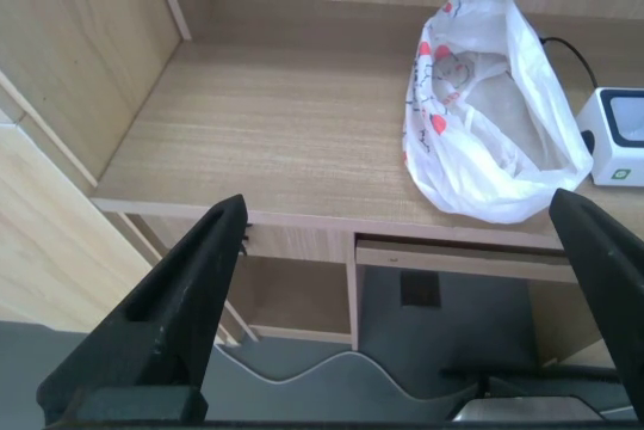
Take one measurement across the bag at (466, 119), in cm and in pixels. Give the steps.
Actual span ~ 20.4 cm
Edge pixels: (403, 149), (556, 78)
Apparent span = sqrt((556 - 403)**2 + (149 - 78)**2) = 169 px
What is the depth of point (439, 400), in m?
1.002
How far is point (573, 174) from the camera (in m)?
0.423
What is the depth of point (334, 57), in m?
0.616
